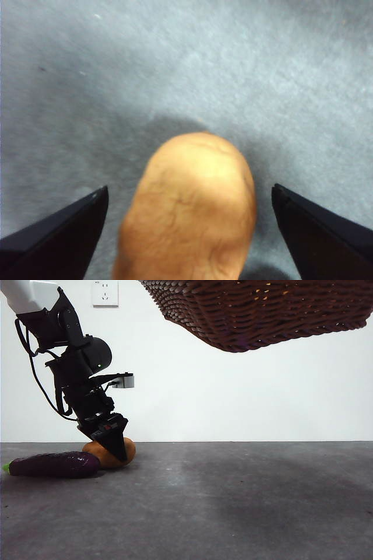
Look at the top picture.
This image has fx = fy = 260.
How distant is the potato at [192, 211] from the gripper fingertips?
The potato at [192, 211] is 2 cm away.
